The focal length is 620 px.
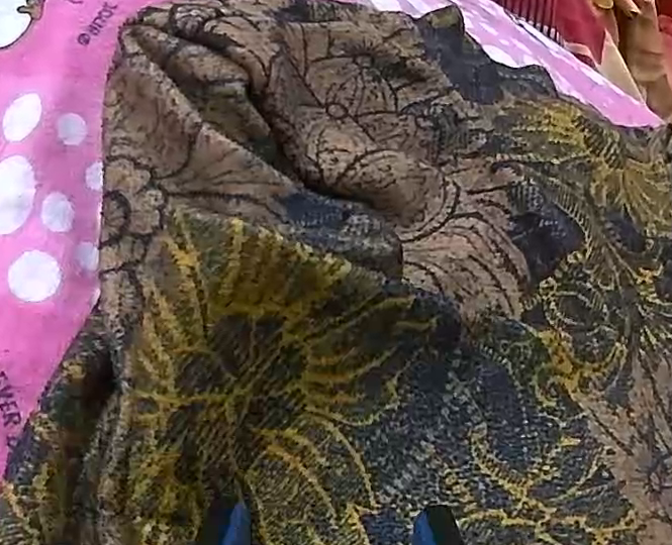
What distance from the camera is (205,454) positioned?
0.108 meters

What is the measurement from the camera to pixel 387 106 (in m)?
0.190

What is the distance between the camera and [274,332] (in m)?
0.117

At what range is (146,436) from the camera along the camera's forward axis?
0.338 ft

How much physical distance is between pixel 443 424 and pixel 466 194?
0.078 metres

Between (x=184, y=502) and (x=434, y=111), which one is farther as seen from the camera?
(x=434, y=111)

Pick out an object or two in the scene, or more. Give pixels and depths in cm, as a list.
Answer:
- garment [535,292]: 17.3 cm

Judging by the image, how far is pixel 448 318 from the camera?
141mm

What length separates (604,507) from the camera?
134 mm

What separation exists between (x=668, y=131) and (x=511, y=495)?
0.223 m

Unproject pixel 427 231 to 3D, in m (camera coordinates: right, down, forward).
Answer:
(0.026, -0.012, 0.173)

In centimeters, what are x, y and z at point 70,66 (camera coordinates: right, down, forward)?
(-7.4, -6.0, 15.7)

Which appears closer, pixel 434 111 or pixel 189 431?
pixel 189 431

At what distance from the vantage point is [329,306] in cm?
12.2

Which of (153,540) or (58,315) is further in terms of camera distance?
(58,315)

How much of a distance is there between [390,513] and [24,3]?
6.82 inches

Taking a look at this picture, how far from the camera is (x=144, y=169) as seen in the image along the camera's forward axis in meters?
0.136
